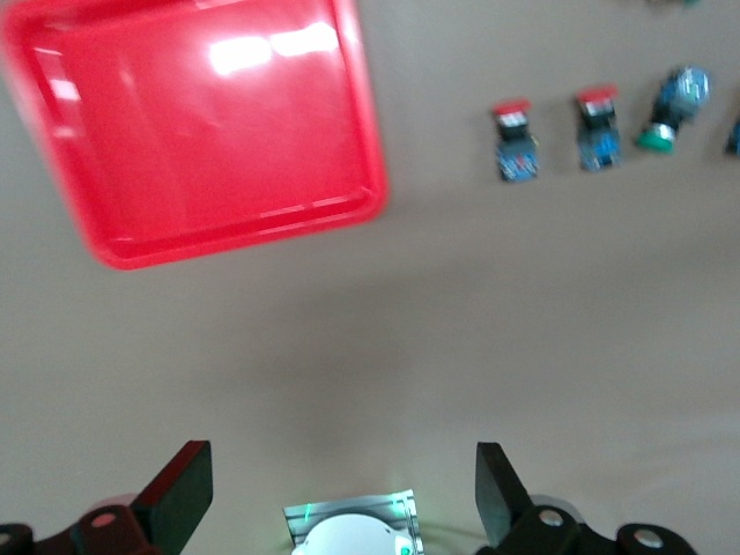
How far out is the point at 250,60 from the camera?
17.60 inches

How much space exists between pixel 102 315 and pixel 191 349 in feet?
0.37

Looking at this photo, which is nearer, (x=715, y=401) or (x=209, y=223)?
(x=209, y=223)

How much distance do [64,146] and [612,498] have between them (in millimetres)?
854

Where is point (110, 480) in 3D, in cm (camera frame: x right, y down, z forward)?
(-37.7, 28.3, 63.6)

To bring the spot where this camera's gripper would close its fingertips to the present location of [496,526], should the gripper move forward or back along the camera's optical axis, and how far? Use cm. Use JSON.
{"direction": "back", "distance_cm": 4.0}

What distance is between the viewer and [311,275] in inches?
20.98

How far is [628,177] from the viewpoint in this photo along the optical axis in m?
0.50

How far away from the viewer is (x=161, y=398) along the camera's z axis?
588 millimetres

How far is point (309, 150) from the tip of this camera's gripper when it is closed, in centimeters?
38.0

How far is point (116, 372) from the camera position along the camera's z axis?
573 millimetres

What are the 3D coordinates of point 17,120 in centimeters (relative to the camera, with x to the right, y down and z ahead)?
(-37.1, -16.9, 46.3)

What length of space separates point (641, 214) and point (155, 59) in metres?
0.55

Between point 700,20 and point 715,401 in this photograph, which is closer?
point 700,20

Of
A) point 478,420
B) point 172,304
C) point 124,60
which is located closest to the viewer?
point 124,60

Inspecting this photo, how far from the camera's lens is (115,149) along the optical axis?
47.4 cm

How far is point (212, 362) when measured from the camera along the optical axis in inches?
22.49

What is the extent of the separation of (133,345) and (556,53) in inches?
23.26

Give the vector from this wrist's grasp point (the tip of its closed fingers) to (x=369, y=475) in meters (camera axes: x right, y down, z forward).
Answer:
(0.004, 0.217, 0.481)

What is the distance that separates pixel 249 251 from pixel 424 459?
14.96 inches

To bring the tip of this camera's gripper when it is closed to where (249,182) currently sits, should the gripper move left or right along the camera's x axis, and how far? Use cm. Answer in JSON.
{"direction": "left", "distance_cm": 12.6}

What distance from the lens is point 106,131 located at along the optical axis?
467mm

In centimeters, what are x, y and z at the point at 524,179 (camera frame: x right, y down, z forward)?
(16.9, -11.5, 50.1)

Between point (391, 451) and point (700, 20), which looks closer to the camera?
point (700, 20)

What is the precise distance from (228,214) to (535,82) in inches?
14.19

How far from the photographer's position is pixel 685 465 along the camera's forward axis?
65.4cm

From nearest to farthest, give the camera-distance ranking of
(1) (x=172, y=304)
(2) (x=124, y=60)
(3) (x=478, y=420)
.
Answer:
(2) (x=124, y=60)
(1) (x=172, y=304)
(3) (x=478, y=420)
